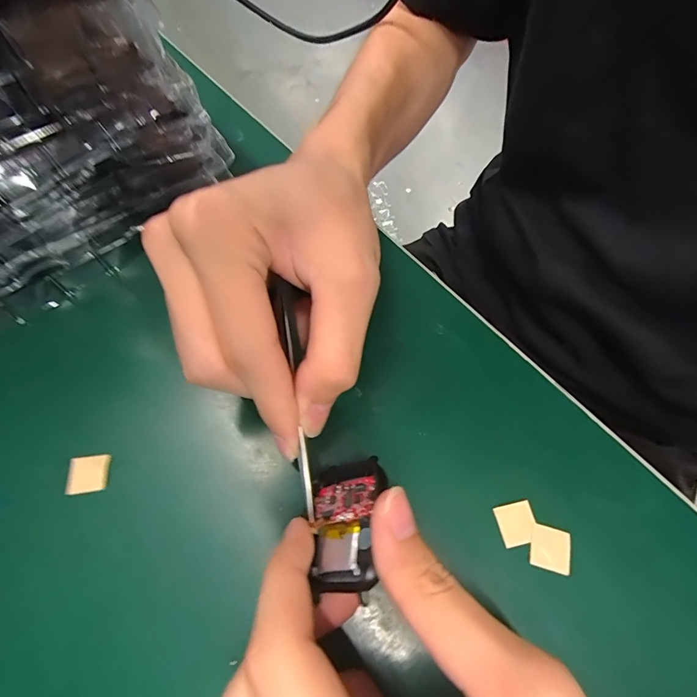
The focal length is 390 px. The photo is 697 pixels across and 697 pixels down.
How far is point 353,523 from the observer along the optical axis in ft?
0.465

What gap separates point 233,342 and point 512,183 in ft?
1.042

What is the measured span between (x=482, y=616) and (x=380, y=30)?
353mm

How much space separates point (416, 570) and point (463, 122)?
1.881ft

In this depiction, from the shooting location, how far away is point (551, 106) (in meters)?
0.275

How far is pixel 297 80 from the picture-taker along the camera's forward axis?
148.5cm

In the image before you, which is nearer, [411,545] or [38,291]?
[411,545]

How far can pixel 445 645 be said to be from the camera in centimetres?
10.7

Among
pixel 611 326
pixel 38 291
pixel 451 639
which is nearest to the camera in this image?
pixel 451 639

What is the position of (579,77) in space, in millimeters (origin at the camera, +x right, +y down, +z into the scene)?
(150, -175, 249)

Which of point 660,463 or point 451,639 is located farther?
point 660,463

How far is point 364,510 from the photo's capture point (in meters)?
0.142

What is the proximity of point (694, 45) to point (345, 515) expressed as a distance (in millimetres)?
294

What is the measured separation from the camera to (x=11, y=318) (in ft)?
0.649

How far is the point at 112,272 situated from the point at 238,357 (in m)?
0.133

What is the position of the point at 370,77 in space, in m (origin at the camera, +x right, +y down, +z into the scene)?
(0.014, -0.168, 0.240)

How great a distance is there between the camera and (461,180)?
56.9 cm

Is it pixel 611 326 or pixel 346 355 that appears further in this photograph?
pixel 611 326

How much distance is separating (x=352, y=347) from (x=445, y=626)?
92mm

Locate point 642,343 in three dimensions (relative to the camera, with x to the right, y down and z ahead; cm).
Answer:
(23.6, -0.4, 30.9)

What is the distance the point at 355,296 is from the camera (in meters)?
0.146

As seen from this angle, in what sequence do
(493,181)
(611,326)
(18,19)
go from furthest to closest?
(493,181) → (611,326) → (18,19)

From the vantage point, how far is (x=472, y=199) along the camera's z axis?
438 millimetres
